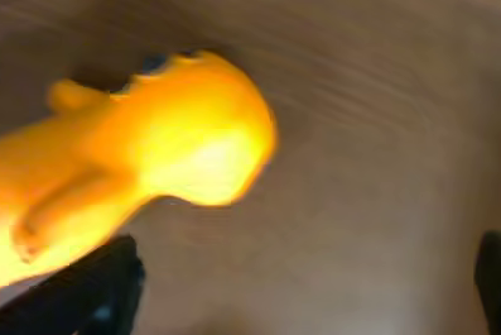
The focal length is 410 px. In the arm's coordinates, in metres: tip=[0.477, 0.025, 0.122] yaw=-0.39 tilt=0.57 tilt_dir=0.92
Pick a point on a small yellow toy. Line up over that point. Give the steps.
Small yellow toy: pixel (29, 195)
Spot straight below the gripper: (271, 194)
Error right in the picture ≈ -0.092 m
Error up in the picture ≈ 0.006 m
Picture right, in the arm's axes = (cos(yaw), sin(yaw)) = (cos(-0.39), sin(-0.39)) = (0.925, -0.380)
Picture up, in the arm's axes = (-sin(yaw), cos(yaw)) = (0.380, 0.925)
Move = error right × picture right + error up × picture up = -0.092 × (0.925, -0.380) + 0.006 × (0.380, 0.925) = (-0.083, 0.041) m
Target = tip + move = (0.477, 0.025) + (-0.083, 0.041) = (0.394, 0.066) m
Distance to move = √((-0.083)² + 0.041²) = 0.093 m
Lined up before moving (within 0.02 m)? 0.093 ≥ 0.02, so no
